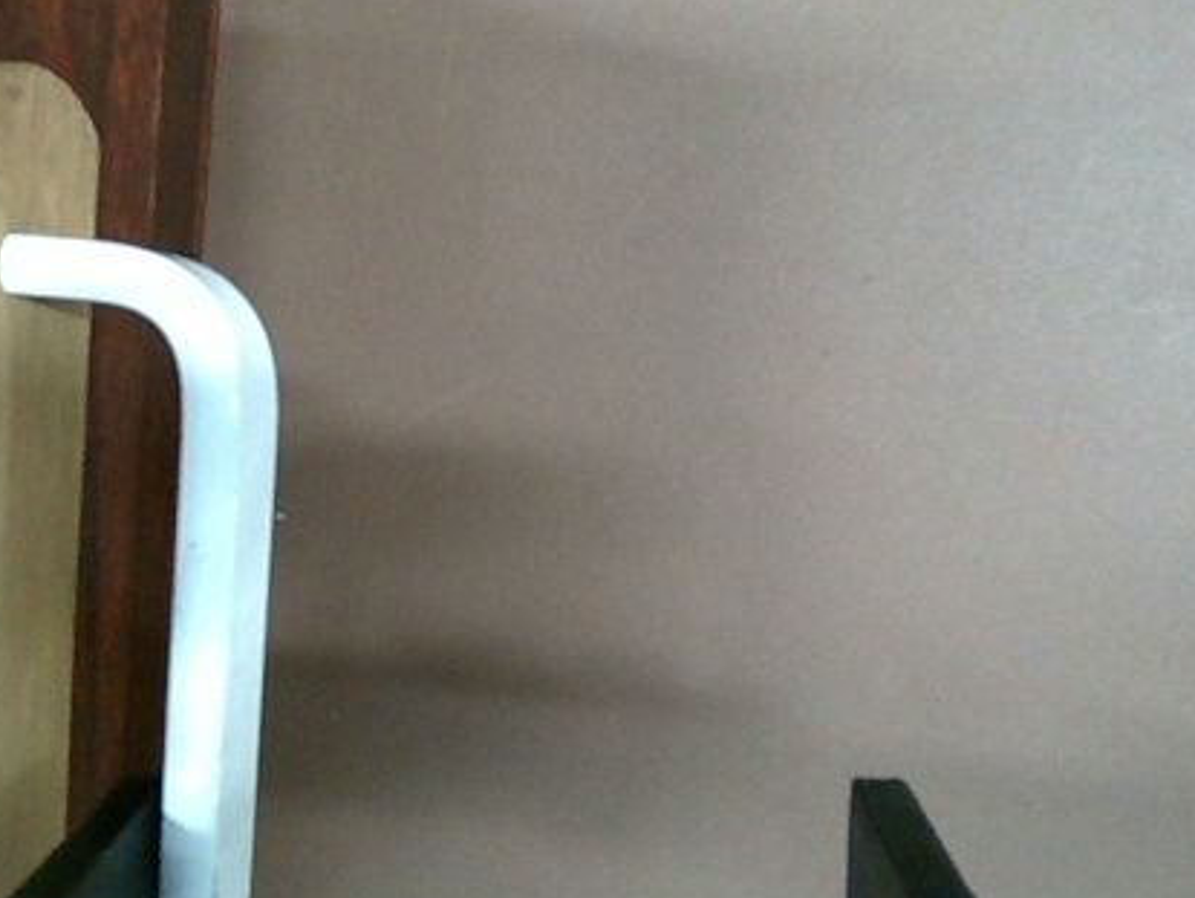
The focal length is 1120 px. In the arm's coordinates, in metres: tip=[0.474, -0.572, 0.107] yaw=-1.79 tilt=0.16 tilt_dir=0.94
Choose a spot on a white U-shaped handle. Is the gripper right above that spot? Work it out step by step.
White U-shaped handle: at (191, 301)
Going straight down, the gripper lands at: (617, 653)
Error right in the picture ~ -0.032 m
Error up in the picture ~ 0.077 m
Picture right, in the arm's axes = (cos(yaw), sin(yaw)) = (cos(-1.79), sin(-1.79)) = (-0.217, -0.976)
Picture up, in the arm's axes = (-sin(yaw), cos(yaw)) = (0.976, -0.217)
Move = error right * picture right + error up * picture up = -0.032 * (-0.217, -0.976) + 0.077 * (0.976, -0.217) = (0.082, 0.015) m
Goal = tip + move = (0.474, -0.572) + (0.082, 0.015) = (0.556, -0.557) m
Distance to move = sqrt(0.082**2 + 0.015**2) = 0.083 m
Lined up (within 0.02 m)? 0.083 >= 0.02, so no
